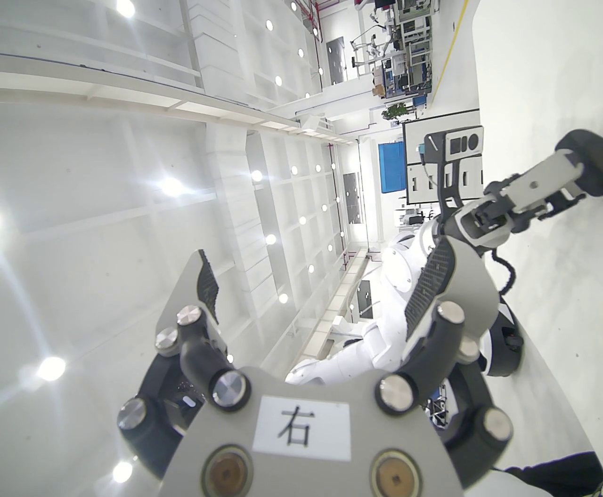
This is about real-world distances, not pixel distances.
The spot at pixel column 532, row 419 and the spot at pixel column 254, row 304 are 12.4 ft apart.
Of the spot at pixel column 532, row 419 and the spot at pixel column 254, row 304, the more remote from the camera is the spot at pixel column 254, row 304.
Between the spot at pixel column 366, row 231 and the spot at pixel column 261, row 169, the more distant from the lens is the spot at pixel column 366, row 231.
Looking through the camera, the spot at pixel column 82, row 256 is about 7.8 ft away.
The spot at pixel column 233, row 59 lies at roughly 13.3 ft from the camera.
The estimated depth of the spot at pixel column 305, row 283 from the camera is 18.8 ft.
